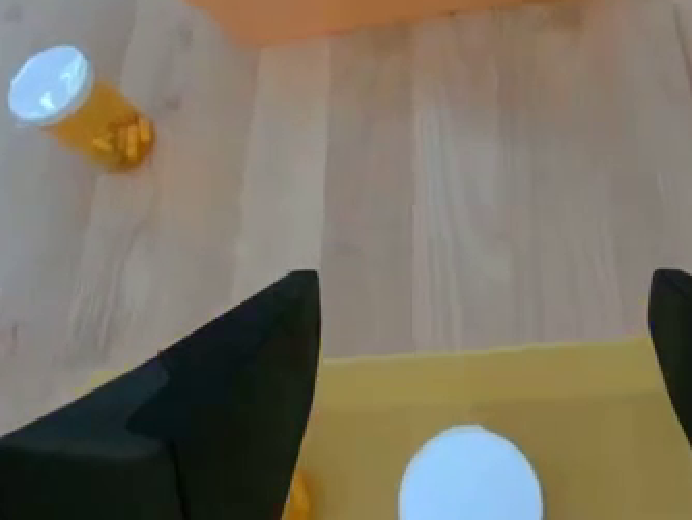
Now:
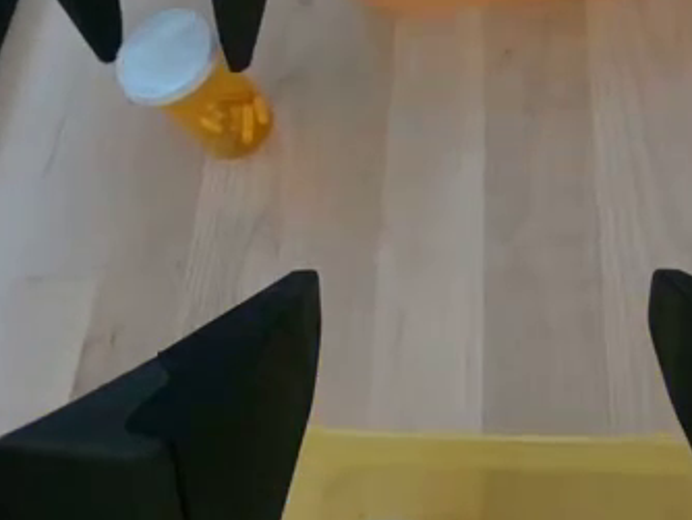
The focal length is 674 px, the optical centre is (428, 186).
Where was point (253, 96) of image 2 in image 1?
[138, 117]
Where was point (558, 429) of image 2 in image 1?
[374, 379]
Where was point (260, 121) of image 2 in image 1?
[142, 139]
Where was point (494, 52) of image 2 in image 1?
[337, 73]
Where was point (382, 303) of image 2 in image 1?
[238, 287]
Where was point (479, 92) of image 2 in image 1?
[324, 107]
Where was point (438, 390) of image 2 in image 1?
hidden
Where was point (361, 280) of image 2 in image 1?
[222, 269]
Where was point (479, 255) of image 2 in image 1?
[318, 243]
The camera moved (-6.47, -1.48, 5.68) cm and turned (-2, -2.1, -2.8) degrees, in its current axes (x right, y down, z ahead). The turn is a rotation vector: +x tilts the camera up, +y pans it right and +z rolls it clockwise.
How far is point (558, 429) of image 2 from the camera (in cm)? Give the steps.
Same point in image 1: (374, 379)
Lens distortion: small
With the camera's turn undone = (374, 379) rotated by (2, 2.1, 2.8) degrees = (391, 351)
Disparity in x = 391 - 558 = -167 px
Pixels from centre = 391 - 428 = -37 px
Depth = (focal length * move right - pixels from centre * move ahead) / disparity = (674 * (-6.47) - (-37) * 5.68) / (-167) = (-4360.78 - (-210.16)) / (-167) = -4150.62 / (-167) = 24.9 cm
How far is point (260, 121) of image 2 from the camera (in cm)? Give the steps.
Same point in image 1: (142, 139)
Lens distortion: small
With the camera's turn undone = (142, 139) rotated by (2, 2.1, 2.8) degrees = (173, 103)
Disparity in x = 173 - 260 = -87 px
Pixels from centre = 173 - 428 = -255 px
Depth = (focal length * move right - pixels from centre * move ahead) / disparity = (674 * (-6.47) - (-255) * 5.68) / (-87) = (-4360.78 - (-1448.4)) / (-87) = -2912.38 / (-87) = 33.5 cm
